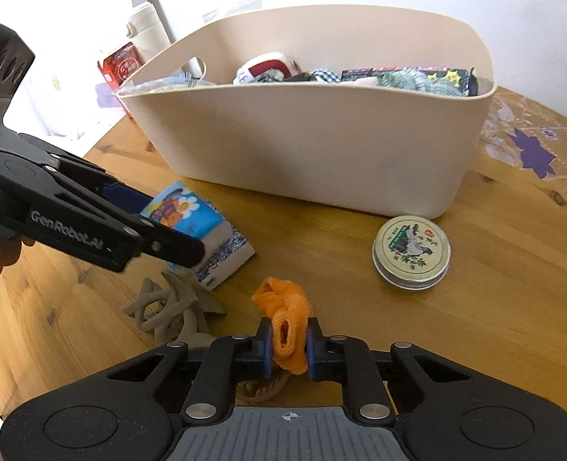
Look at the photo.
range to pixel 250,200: 25 centimeters
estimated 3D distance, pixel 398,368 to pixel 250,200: 20 centimeters
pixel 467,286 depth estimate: 17 centimeters
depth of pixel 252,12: 27 centimeters
